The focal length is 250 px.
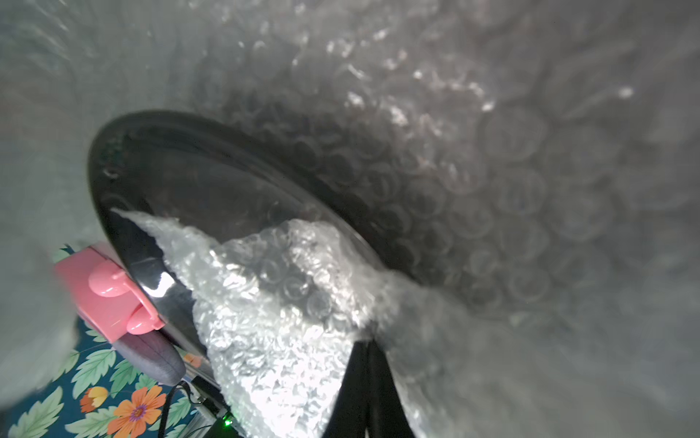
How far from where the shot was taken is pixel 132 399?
0.496 m

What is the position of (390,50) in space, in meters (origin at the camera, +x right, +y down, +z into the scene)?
(0.007, -0.031, 0.049)

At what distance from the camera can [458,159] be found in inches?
2.04

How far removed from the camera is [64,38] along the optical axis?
97 mm

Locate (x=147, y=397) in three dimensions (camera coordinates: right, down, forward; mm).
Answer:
(-432, 356, 516)

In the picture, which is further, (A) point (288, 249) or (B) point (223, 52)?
(A) point (288, 249)

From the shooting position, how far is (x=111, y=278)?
0.832 ft

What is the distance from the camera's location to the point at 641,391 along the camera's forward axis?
5.7 cm

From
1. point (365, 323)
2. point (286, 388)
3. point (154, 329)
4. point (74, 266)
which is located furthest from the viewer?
point (154, 329)

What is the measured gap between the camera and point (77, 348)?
1.410ft

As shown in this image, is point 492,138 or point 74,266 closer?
point 492,138

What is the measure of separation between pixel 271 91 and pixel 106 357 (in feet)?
2.163

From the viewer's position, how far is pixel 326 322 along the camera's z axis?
9.2cm

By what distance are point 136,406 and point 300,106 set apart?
726 millimetres

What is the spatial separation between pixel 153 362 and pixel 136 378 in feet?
0.995

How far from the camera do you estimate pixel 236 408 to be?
5.02 inches

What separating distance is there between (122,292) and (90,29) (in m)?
0.269
